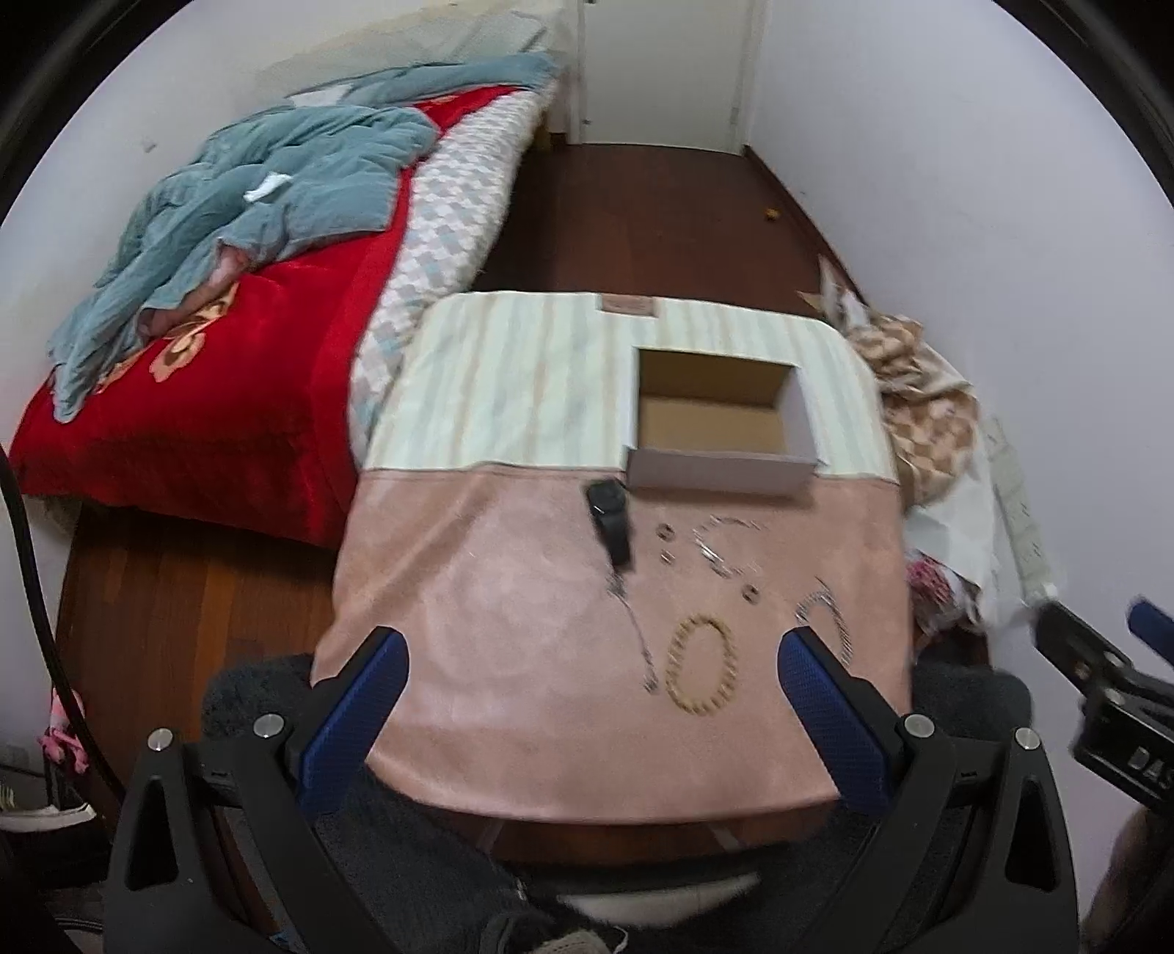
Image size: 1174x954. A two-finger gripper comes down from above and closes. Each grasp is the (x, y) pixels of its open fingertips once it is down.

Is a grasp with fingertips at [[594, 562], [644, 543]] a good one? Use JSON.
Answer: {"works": true}

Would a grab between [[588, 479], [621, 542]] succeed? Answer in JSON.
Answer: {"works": false, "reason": "finger_hits_object"}

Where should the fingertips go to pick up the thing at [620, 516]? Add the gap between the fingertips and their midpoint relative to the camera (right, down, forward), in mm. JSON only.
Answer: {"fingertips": [[583, 535], [638, 517]], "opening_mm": 52, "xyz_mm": [18, 25, 398]}

